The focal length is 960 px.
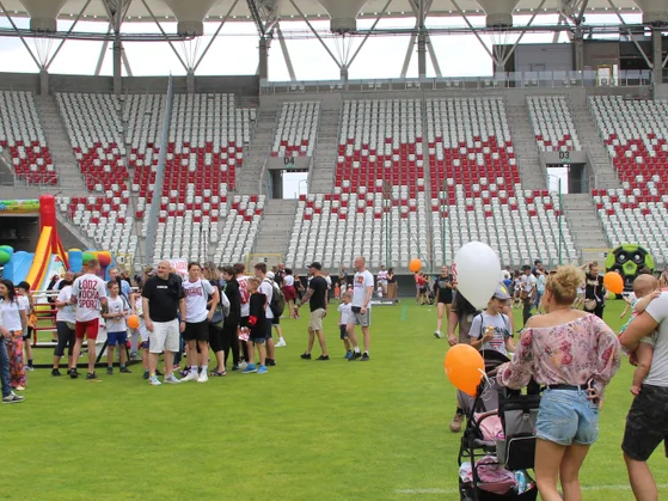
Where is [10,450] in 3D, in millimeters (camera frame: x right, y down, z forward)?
(-2766, 1703, 8071)

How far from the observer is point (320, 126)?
1877 inches

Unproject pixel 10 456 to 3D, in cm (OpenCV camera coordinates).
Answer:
(-268, 170, 781)

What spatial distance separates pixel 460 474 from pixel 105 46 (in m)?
45.9

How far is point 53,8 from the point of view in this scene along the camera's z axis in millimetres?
44861

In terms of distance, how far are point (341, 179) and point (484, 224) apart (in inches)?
281

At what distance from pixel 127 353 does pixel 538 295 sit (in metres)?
16.5

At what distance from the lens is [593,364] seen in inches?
195

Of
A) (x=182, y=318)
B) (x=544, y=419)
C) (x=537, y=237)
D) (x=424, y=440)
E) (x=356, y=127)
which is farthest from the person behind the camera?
(x=356, y=127)

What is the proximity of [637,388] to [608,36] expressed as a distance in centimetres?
4614

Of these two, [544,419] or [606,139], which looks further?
[606,139]

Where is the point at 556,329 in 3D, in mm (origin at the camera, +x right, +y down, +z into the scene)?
(1145, 408, 4957)

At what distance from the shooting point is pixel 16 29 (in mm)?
45529

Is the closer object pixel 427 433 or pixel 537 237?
pixel 427 433

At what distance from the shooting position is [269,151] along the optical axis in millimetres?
46017

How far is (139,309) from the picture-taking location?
1544cm

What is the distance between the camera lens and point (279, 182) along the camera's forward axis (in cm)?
4643

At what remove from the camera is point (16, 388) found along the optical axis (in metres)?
12.1

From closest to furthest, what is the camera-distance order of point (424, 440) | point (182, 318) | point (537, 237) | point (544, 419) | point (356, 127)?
point (544, 419) → point (424, 440) → point (182, 318) → point (537, 237) → point (356, 127)

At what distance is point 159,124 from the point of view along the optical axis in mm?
47333

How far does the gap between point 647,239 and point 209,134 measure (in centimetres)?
2095

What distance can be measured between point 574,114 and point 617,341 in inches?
1742

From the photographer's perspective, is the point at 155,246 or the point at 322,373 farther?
the point at 155,246
